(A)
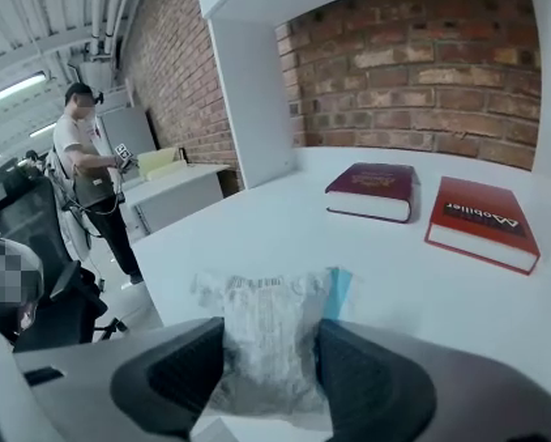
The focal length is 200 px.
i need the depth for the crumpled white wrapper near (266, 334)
Measured from the camera, the crumpled white wrapper near (266, 334) is 8.9 centimeters away.

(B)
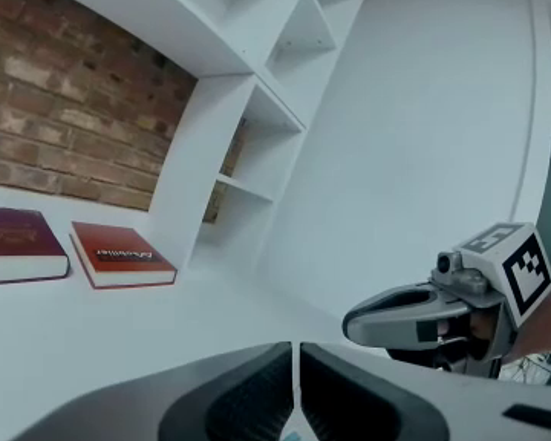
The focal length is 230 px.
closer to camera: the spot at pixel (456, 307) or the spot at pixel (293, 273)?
Between the spot at pixel (456, 307) and the spot at pixel (293, 273), the one that comes first in depth is the spot at pixel (456, 307).

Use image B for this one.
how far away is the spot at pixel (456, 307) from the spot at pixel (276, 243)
The 3D distance between the spot at pixel (276, 243) and the spot at pixel (456, 307) comes to 93.7 centimeters.

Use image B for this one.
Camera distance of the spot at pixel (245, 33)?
The estimated depth of the spot at pixel (245, 33) from the camera is 51.9 centimeters.

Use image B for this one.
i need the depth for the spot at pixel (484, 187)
Relative to the camera, the spot at pixel (484, 187) sits at a depth of 69.9 centimeters.

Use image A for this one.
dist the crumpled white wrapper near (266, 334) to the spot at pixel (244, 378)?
The estimated distance from the spot at pixel (244, 378) to the crumpled white wrapper near (266, 334) is 2.7 centimeters.

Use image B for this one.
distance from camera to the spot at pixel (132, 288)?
From where the picture was taken, the spot at pixel (132, 288) is about 39.1 centimeters away.

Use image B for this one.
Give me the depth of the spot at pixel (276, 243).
Seen from the camera, the spot at pixel (276, 243) lies at a depth of 107.1 centimeters.

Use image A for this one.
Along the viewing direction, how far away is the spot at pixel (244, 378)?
The range from the camera to the spot at pixel (244, 378) is 8.5 centimeters.

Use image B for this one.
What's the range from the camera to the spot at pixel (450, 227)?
The camera sees the spot at pixel (450, 227) at a depth of 74.8 centimeters.

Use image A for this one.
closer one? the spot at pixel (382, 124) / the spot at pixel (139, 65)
For the spot at pixel (382, 124) versus the spot at pixel (139, 65), closer to the camera is the spot at pixel (382, 124).

